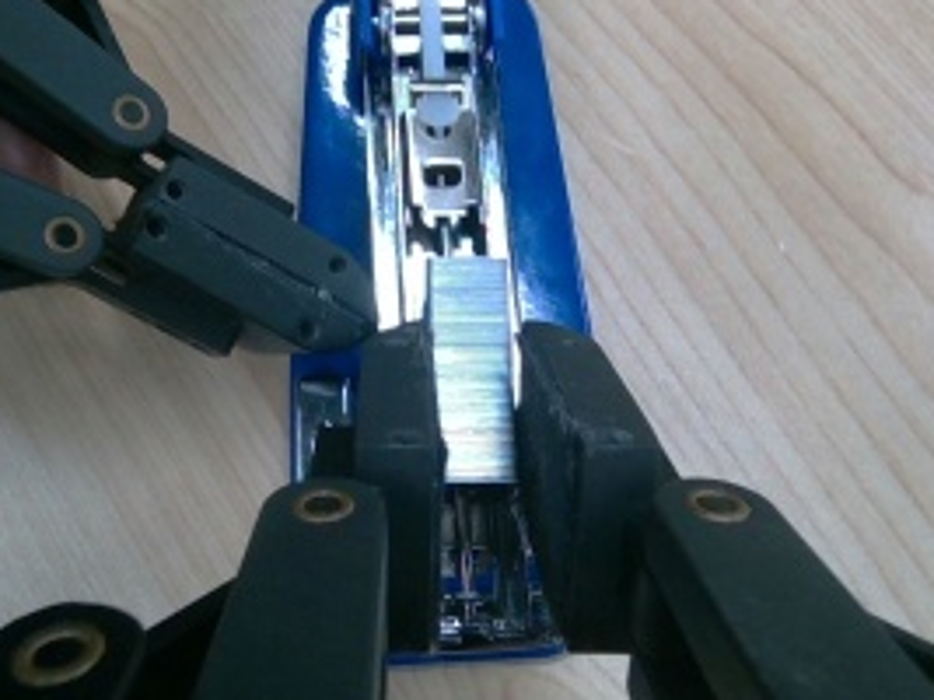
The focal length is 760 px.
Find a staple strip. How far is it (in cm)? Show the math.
Position in the image: (473, 369)
Endpoints: (472, 257), (472, 481)
Apparent size = 481 − 257 = 224 px
Actual size ≈ 2.9 cm
Depth = focal length × actual size ÷ apparent size = 760 × 2.9 ÷ 224 = 9.8 cm
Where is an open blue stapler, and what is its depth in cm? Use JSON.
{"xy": [446, 194], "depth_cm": 12.0}
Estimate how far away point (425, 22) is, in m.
0.13
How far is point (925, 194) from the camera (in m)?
0.16
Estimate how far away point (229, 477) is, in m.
0.14
